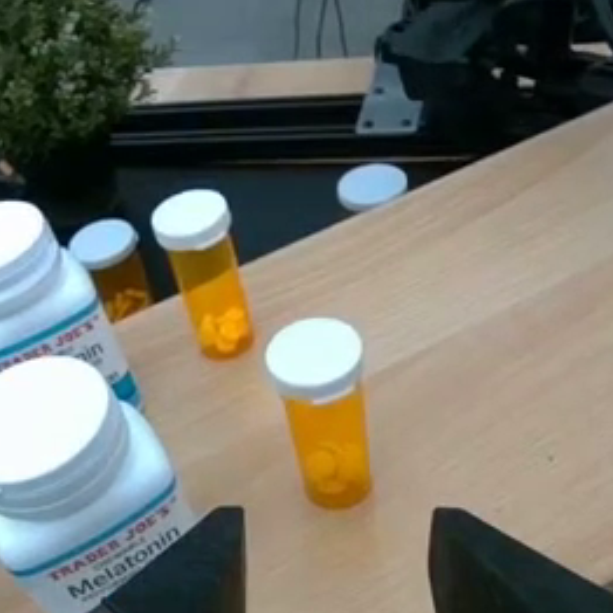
### Reading the image from its right edge, does the small round white bottle cap at column 312, row 359 come later than the white-capped bottle at column 19, row 314?
no

### Filling the blank in 'the white-capped bottle at column 19, row 314 is to the ___ of the small round white bottle cap at column 312, row 359', which word makes it false, left or right?
right

